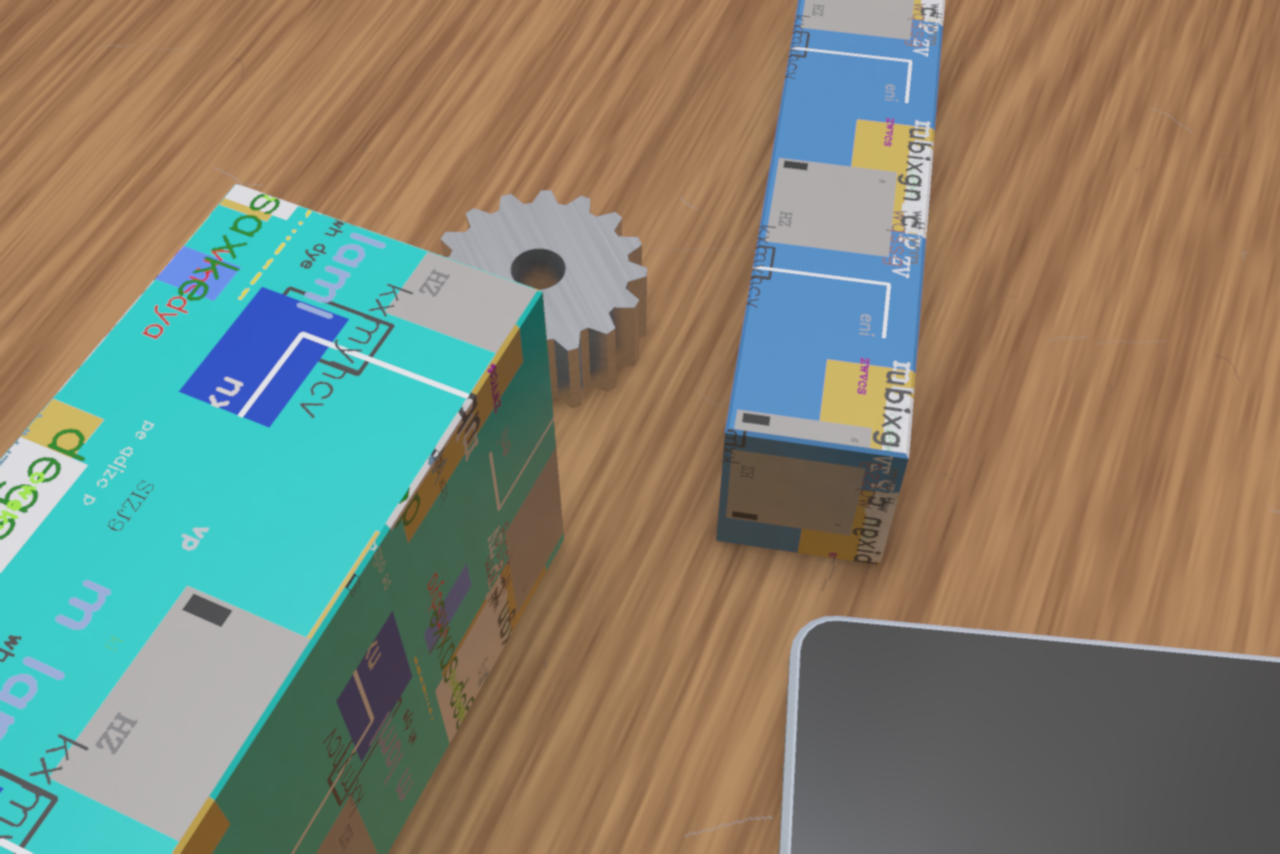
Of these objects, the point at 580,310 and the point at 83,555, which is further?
the point at 580,310

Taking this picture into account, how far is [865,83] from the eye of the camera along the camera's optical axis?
36.8cm

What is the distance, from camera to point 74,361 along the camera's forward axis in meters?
0.375

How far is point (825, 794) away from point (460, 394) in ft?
0.383

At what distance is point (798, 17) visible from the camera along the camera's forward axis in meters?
0.383

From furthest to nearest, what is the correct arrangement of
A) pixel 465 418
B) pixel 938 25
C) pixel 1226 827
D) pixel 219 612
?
pixel 938 25, pixel 1226 827, pixel 465 418, pixel 219 612

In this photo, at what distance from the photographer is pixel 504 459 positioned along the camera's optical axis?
282 mm

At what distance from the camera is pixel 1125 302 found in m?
0.386

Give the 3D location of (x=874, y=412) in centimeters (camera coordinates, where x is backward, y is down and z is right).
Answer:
(-30.8, -0.3, 5.0)

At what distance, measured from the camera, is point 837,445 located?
30.4 centimetres

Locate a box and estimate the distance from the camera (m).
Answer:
(836, 286), 0.329 m

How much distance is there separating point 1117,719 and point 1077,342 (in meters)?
0.111

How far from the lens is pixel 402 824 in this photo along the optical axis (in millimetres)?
302

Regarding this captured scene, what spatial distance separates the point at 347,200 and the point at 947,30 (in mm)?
194

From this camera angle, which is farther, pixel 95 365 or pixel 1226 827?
pixel 1226 827

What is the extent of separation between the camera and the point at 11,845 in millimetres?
208

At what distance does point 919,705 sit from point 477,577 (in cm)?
10.0

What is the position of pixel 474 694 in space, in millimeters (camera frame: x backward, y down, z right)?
(-318, 59, -37)
